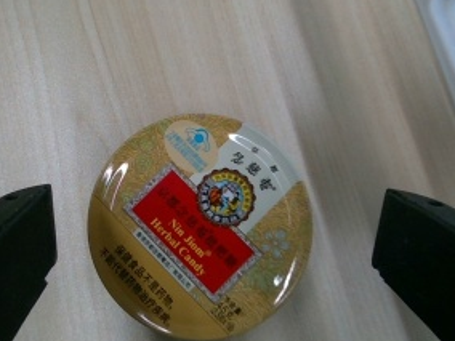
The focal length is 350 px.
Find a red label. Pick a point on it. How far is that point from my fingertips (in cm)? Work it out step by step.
Where the fingertips would meet: pixel (206, 193), depth ≈ 11.2 cm
Red label: pixel (205, 245), depth ≈ 10.7 cm
Forward = object depth − fingertip depth = 10.7 − 11.2 = -0.5 cm
Right of the fingertips ≈ -0.1 cm
Down from the fingertips ≈ 1.6 cm
Distance = √(forward² + right² + down²) = √((-0.5)² + (-0.1)² + 1.6²) = 1.7 cm
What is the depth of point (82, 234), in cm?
13.1
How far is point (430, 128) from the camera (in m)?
0.133
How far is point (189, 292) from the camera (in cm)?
10.6
